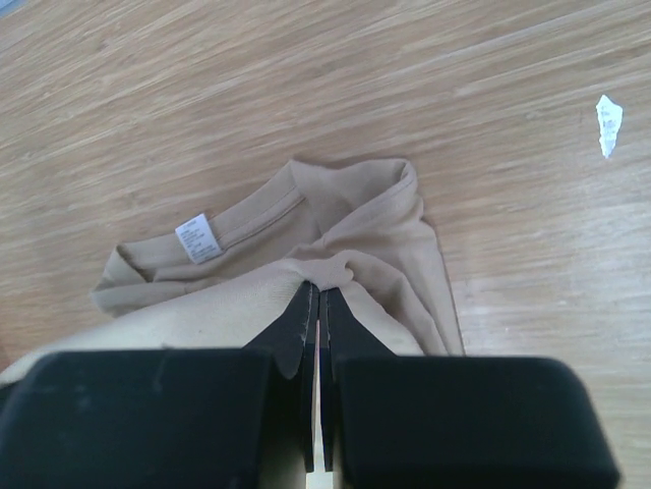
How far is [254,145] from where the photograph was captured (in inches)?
10.23

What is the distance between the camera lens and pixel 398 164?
0.226 meters

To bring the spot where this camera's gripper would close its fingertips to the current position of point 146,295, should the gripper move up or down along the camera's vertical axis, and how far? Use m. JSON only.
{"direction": "down", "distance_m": 0.023}

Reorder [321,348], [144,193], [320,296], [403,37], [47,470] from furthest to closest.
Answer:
[144,193] → [403,37] → [320,296] → [321,348] → [47,470]

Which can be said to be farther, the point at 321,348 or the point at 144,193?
the point at 144,193

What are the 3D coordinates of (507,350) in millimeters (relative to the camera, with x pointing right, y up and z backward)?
(107, -63, -235)

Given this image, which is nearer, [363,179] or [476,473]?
[476,473]

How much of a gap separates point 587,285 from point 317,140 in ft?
0.564

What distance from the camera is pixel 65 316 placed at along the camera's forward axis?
14.55 inches

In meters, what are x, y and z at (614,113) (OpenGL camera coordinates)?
(0.139, 0.063, -0.190)

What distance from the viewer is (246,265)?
283 millimetres

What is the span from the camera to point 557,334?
0.732 ft

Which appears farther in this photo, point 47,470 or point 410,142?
point 410,142

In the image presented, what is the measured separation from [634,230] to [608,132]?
51mm

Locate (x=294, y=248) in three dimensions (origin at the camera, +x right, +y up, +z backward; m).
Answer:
(-0.021, -0.003, -0.259)

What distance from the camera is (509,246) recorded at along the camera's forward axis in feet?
0.724

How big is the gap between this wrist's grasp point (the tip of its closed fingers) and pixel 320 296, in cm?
2.1

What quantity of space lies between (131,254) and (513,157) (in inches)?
11.18

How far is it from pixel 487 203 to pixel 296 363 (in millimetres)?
179

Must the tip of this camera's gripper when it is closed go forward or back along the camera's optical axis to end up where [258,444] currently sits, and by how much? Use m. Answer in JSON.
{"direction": "back", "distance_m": 0.113}

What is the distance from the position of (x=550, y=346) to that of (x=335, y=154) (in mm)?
168

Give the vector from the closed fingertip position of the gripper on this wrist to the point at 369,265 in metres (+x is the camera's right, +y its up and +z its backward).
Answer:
(0.026, 0.006, -0.070)

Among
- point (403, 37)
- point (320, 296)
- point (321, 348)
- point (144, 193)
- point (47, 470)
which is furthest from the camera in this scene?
point (144, 193)

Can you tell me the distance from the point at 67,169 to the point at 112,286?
10.3cm

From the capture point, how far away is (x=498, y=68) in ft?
0.662

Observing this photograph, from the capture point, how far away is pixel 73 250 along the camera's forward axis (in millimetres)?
344

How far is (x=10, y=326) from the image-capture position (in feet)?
1.326
